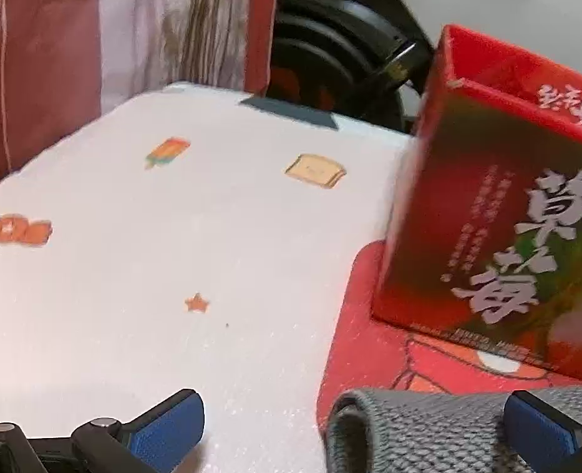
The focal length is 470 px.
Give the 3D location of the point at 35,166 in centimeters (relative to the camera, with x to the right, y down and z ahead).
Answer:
(-18.9, -5.4, 30.4)

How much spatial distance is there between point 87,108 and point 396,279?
11.87 inches

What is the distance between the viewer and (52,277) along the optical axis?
0.731 feet

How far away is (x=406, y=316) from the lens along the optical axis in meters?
0.225

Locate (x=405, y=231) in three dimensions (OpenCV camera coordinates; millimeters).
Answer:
(50, -3, 200)

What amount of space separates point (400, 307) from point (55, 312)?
0.171m

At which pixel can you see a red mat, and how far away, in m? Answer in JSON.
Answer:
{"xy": [354, 326], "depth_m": 0.227}

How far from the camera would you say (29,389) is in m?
0.169

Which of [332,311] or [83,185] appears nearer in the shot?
[332,311]

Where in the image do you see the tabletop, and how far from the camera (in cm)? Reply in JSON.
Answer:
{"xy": [111, 269], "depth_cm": 23.4}

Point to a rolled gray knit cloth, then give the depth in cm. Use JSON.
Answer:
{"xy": [423, 457], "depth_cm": 12.1}

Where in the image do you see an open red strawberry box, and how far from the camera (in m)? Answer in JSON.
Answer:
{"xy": [579, 263], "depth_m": 0.178}

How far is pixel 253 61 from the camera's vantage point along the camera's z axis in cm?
64.7

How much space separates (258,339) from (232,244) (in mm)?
71

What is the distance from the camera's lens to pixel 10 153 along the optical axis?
0.965 ft

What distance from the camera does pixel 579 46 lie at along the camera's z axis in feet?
2.774

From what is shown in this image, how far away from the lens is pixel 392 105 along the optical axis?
2.620ft

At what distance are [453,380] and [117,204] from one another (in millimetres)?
222

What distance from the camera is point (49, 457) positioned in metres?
0.083

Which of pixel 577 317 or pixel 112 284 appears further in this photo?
pixel 112 284

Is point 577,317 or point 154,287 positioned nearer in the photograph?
point 577,317
